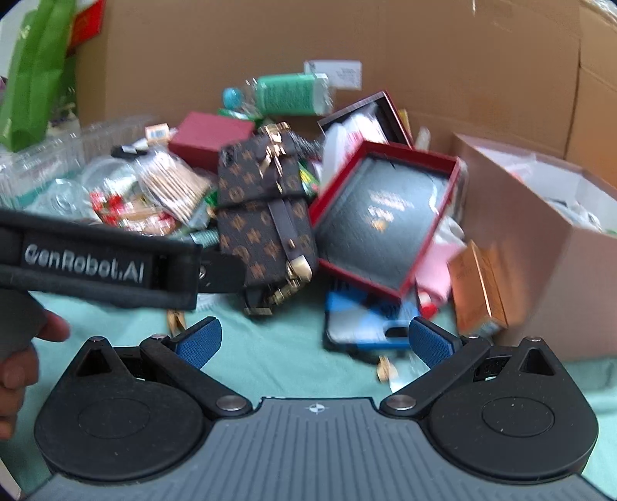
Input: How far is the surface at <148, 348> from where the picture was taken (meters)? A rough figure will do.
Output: 0.08 meters
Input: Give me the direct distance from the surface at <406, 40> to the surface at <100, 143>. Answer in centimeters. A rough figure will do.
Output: 46 centimeters
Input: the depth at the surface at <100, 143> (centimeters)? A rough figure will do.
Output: 31 centimeters
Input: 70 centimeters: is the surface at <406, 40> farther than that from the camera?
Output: no
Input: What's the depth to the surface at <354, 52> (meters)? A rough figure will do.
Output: 0.33 meters
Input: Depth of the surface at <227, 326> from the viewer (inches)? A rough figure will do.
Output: 8 inches
